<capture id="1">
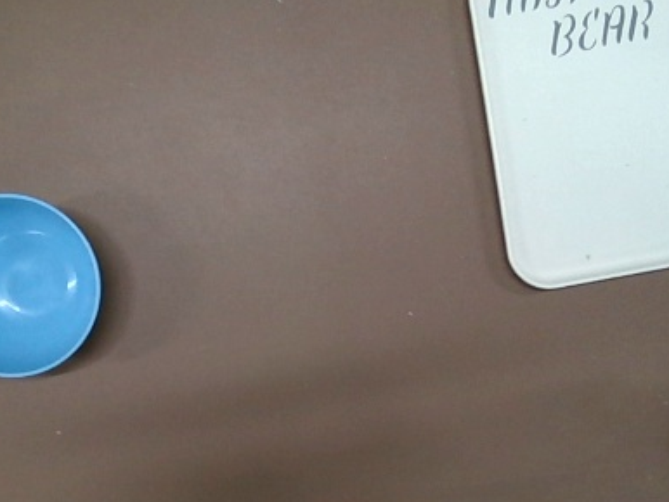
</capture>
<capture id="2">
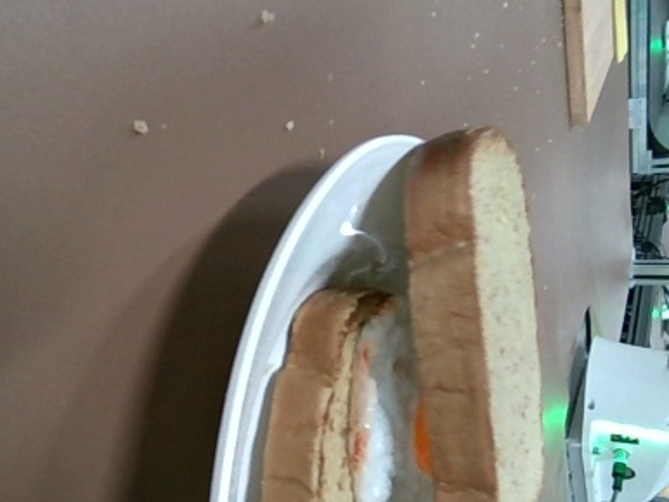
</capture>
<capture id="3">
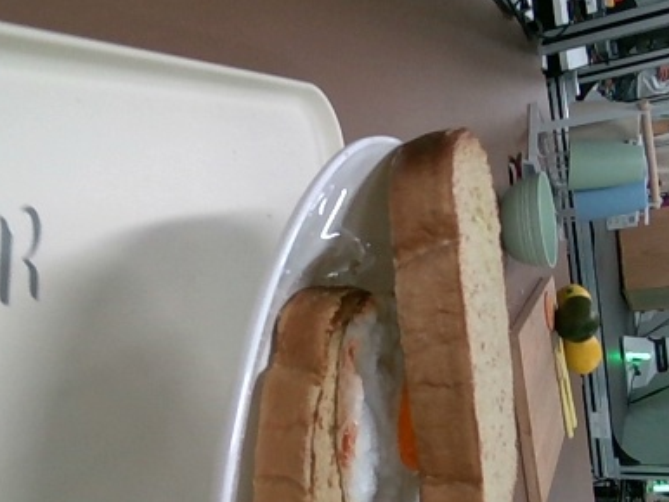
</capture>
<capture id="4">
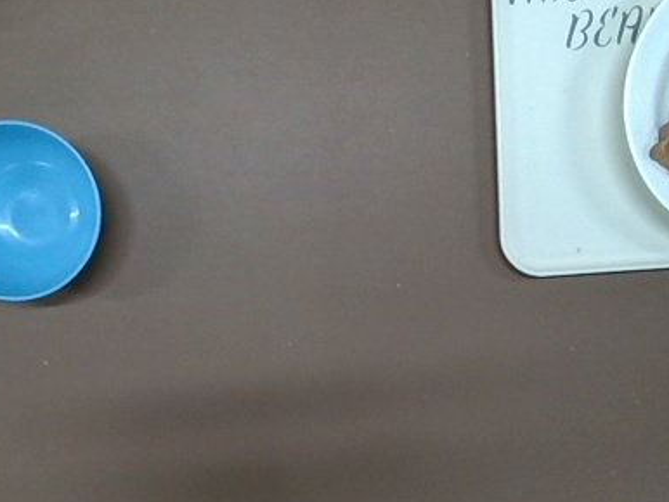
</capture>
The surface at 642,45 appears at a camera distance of 55.9 cm.
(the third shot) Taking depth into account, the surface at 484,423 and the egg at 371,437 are 3.1 cm apart.
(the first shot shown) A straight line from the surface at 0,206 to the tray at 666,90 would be 51.6 cm long.
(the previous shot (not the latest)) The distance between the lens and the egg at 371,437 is 18.8 cm.
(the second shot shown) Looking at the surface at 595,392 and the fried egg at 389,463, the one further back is the surface at 595,392.
